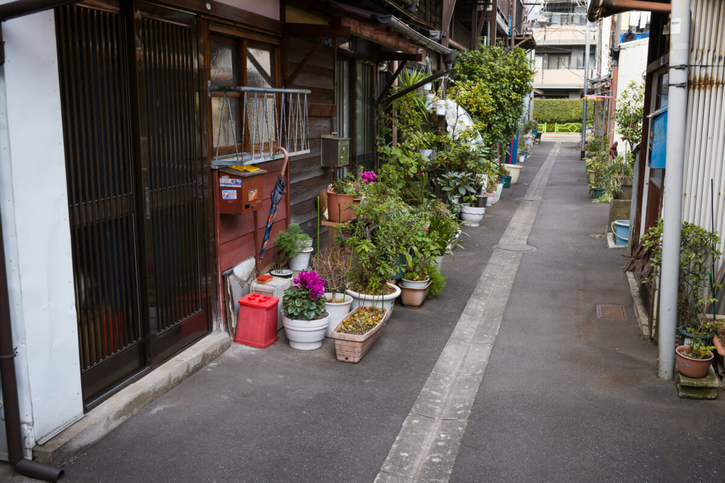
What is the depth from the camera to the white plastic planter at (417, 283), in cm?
797.3
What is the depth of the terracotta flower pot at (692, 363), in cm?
562.9
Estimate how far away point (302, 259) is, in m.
7.707
